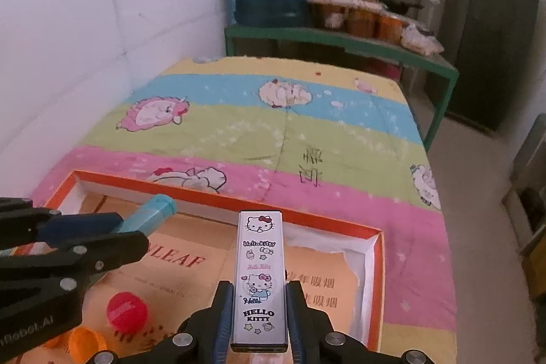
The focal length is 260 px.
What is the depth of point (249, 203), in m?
0.20
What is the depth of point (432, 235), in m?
0.22
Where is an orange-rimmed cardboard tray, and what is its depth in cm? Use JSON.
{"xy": [174, 287], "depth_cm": 18.3}
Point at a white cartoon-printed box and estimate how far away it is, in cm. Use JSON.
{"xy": [260, 327], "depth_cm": 10.8}
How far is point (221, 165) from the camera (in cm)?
26.8
